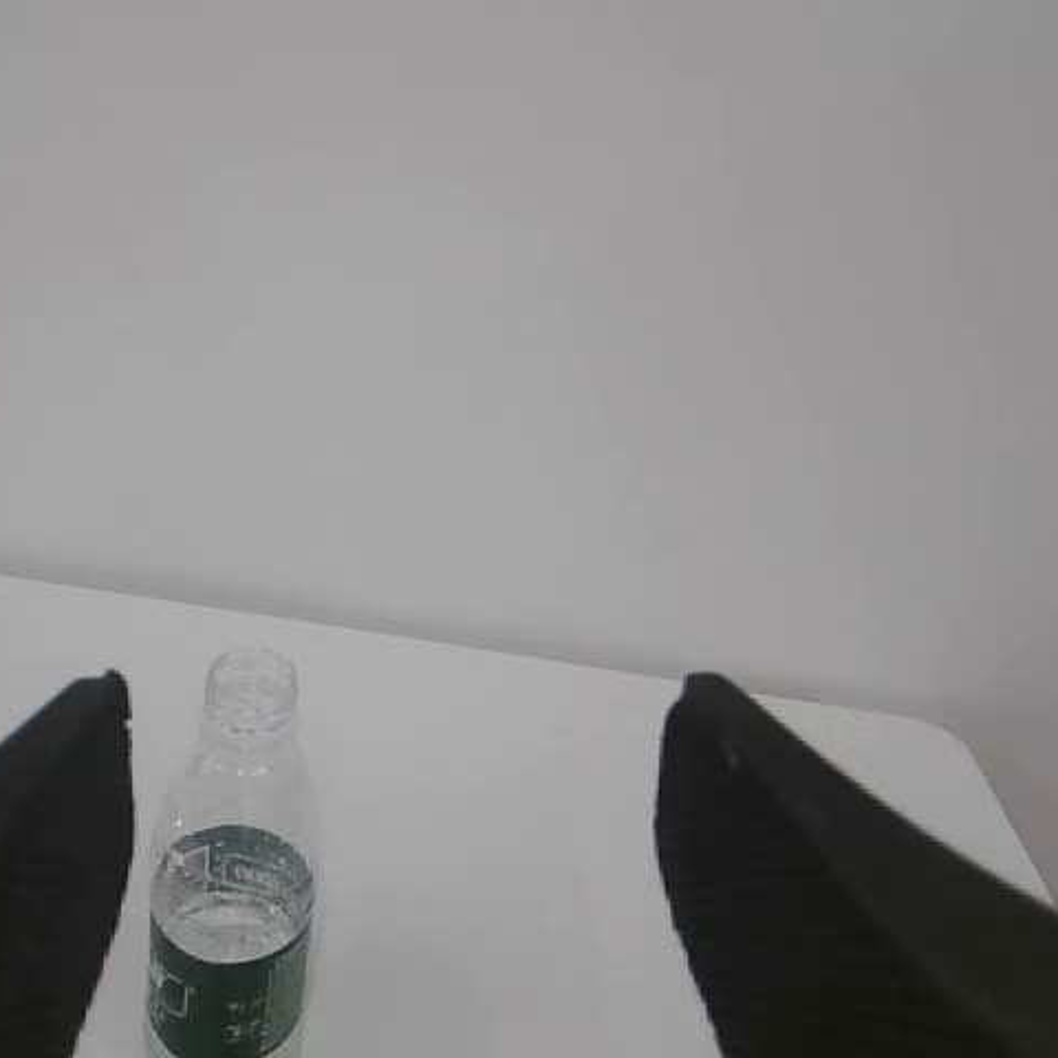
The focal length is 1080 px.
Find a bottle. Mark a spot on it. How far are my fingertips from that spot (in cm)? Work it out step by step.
Where the fingertips would meet: at (391, 714), depth ~ 12.1 cm
Bottle: at (232, 838), depth ~ 35.5 cm
Ahead = object depth - fingertip depth = 35.5 - 12.1 = 23.4 cm
Right of the fingertips ~ -5.4 cm
Down from the fingertips ~ 8.9 cm
Total distance = sqrt(ahead**2 + right**2 + down**2) = sqrt(23.4**2 + (-5.4)**2 + 8.9**2) = 25.6 cm
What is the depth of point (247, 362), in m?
0.605
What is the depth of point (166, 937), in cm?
36.3
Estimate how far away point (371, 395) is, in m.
0.607
